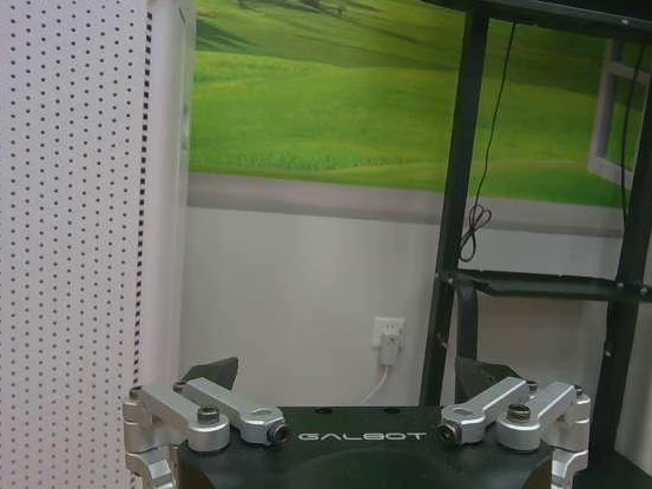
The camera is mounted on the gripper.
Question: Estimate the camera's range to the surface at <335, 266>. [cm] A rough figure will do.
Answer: I'd estimate 119 cm.

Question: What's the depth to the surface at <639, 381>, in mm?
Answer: Its depth is about 1257 mm.

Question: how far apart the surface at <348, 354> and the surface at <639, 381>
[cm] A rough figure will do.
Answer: They're about 81 cm apart.

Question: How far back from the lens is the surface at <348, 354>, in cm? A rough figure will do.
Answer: I'd say 123 cm.

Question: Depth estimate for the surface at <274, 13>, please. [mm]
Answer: It's about 1096 mm away.

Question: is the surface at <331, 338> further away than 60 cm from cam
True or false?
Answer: True

